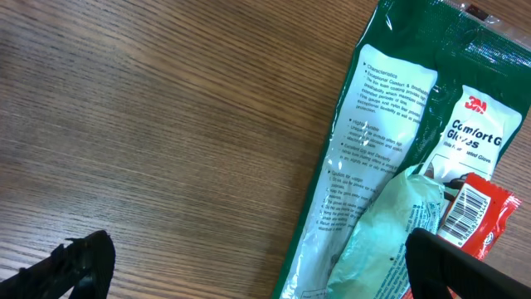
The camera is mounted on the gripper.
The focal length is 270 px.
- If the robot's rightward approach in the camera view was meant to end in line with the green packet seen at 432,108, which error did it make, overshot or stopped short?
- Stopped short.
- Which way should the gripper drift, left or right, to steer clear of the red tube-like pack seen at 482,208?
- Left.
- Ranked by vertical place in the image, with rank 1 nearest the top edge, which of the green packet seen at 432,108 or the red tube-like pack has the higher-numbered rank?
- The red tube-like pack.
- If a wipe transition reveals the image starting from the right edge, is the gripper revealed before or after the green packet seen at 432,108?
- After.
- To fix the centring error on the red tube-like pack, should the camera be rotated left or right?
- Right.
